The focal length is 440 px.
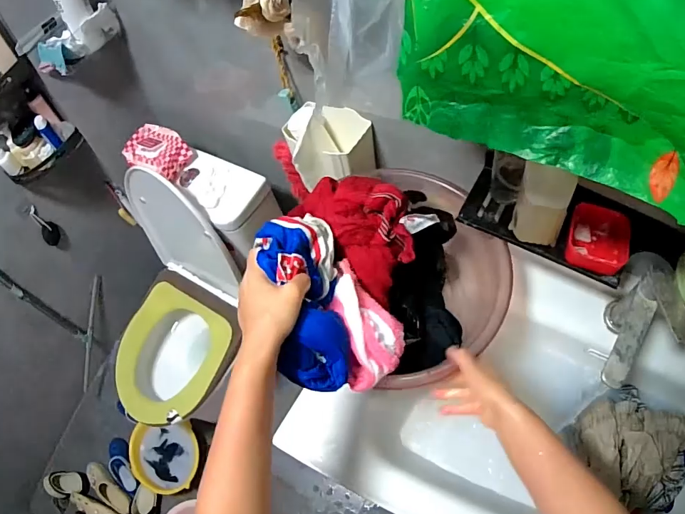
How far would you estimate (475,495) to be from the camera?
22.26 inches

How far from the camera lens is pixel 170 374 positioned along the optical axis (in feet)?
4.283

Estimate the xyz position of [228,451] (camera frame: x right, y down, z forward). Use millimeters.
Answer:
(-113, 186, 385)

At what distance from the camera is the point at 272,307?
445 millimetres

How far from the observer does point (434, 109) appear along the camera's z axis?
36.5 cm

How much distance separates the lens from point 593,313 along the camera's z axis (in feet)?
2.107

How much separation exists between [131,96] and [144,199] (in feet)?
0.984

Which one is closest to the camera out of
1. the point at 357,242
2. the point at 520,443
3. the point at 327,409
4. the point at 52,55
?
the point at 520,443

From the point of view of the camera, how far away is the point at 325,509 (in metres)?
1.238

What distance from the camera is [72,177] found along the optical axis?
44.32 inches

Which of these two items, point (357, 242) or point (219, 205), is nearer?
point (357, 242)

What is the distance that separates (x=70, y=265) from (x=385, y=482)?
1.342m

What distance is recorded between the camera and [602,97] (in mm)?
269

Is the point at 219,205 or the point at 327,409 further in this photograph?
the point at 219,205

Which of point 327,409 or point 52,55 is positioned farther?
point 52,55

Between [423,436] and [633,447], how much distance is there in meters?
0.351

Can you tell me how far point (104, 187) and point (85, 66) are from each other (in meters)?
0.420

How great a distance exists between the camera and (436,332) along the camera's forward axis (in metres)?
0.600

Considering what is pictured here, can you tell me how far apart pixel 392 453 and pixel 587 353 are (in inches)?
14.51

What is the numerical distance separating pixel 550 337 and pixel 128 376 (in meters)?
1.140

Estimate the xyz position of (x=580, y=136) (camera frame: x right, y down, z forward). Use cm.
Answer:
(19.5, -10.1, 31.6)

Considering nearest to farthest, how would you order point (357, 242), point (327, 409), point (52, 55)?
point (357, 242) < point (327, 409) < point (52, 55)

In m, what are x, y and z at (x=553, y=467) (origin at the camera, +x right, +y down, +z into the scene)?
(0.209, 0.218, 0.372)
